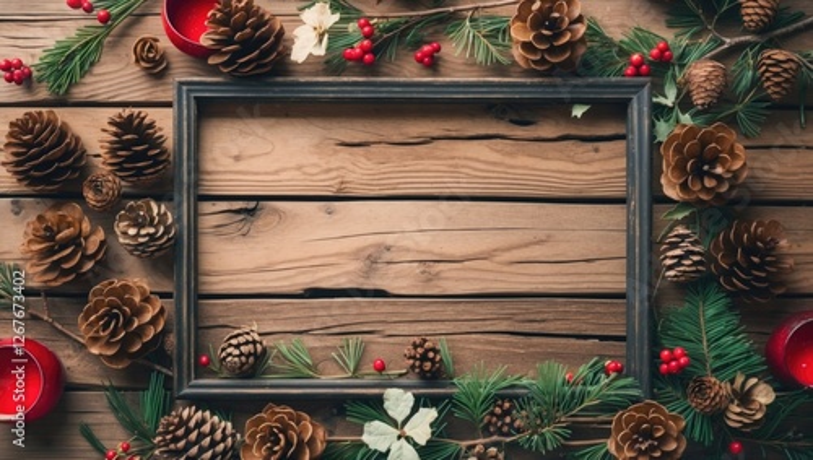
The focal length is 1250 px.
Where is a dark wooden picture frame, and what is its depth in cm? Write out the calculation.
Location: (405, 95)
Endpoints: (178, 238), (649, 173)
Span in the image = √((649 - 178)² + (238 - 173)²) = 475 px
Physical span ≈ 34.0 cm
Distance = focal length · physical span / span in the image = 1250 · 34.0 / 475 = 89.5 cm
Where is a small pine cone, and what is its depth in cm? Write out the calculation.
Location: (122, 322)
Endpoints: (104, 363), (139, 280)
Span in the image = √((139 - 104)² + (363 - 280)²) = 90 px
Physical span ≈ 6.3 cm
Distance = focal length · physical span / span in the image = 1250 · 6.3 / 90 = 87.5 cm
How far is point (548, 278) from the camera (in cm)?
90.1
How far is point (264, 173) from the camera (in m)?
0.905
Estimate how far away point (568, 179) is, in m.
0.904
